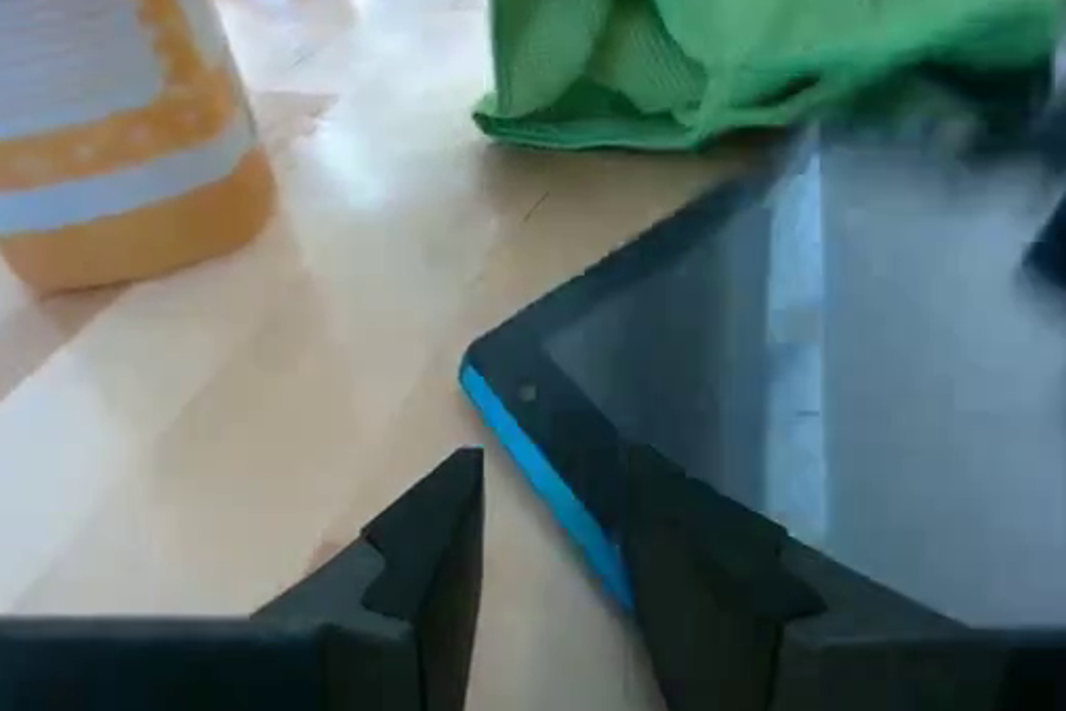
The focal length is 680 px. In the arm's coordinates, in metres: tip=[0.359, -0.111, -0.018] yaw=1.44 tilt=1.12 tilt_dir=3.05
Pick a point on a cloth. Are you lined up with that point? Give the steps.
Cloth: pixel (648, 59)
Where the gripper would land if lowered straight down: (552, 480)
Error right in the picture ~ 0.035 m
Error up in the picture ~ 0.131 m
Picture right, in the arm's axes = (cos(yaw), sin(yaw)) = (cos(1.44), sin(1.44)) = (0.130, 0.991)
Picture up, in the arm's axes = (-sin(yaw), cos(yaw)) = (-0.991, 0.130)
Move = error right * picture right + error up * picture up = 0.035 * (0.130, 0.991) + 0.131 * (-0.991, 0.130) = (-0.125, 0.052) m
Target = tip + move = (0.359, -0.111) + (-0.125, 0.052) = (0.234, -0.059) m
Length of the move = sqrt((-0.125)**2 + 0.052**2) = 0.135 m
Lined up (within 0.02 m)? 0.135 >= 0.02, so no
